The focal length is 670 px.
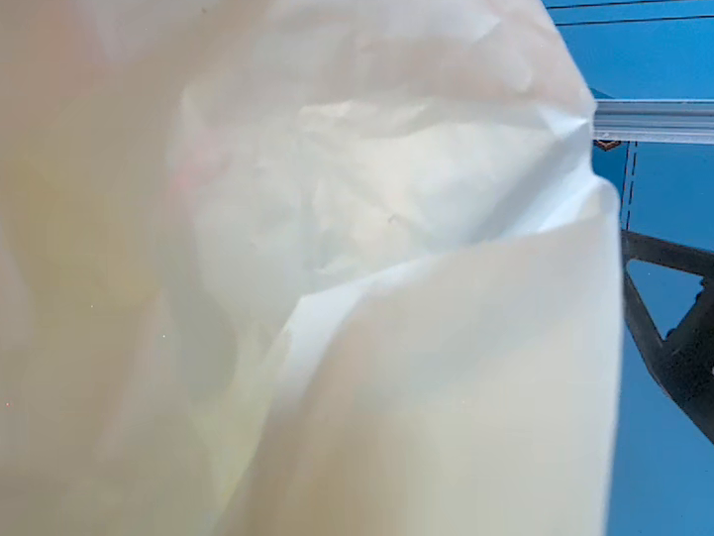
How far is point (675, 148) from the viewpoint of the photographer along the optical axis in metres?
0.930

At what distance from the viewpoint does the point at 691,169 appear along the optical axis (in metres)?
0.911

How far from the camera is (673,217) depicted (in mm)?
908

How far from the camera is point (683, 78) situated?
0.853 m

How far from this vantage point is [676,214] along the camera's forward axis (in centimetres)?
90.7

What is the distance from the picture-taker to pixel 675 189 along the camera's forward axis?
91.5 cm
